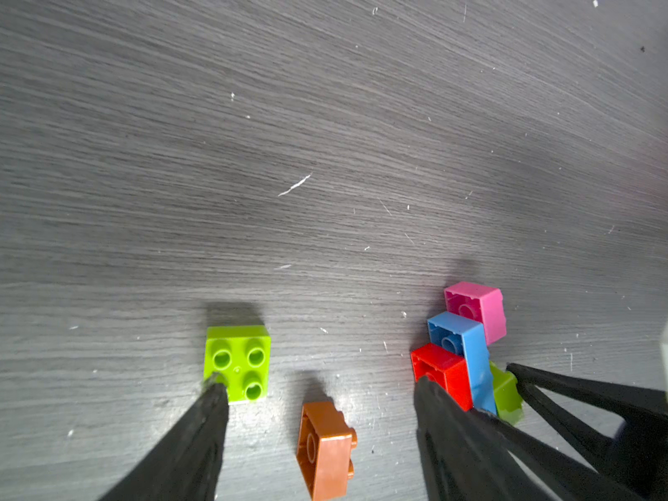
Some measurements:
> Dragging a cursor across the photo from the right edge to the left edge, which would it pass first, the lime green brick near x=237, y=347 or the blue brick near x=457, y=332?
the blue brick
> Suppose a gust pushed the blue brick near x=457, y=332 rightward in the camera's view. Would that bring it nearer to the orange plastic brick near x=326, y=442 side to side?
no
